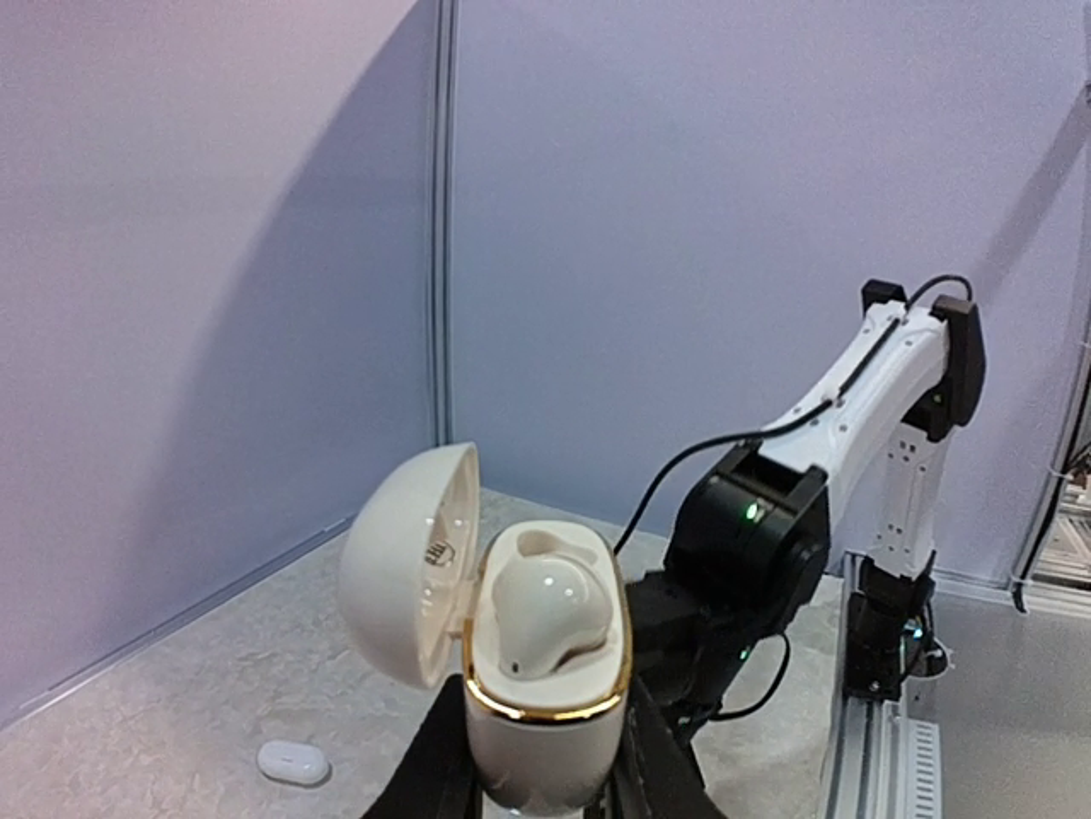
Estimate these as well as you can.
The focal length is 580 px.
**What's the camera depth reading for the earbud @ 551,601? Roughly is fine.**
Around 7 centimeters

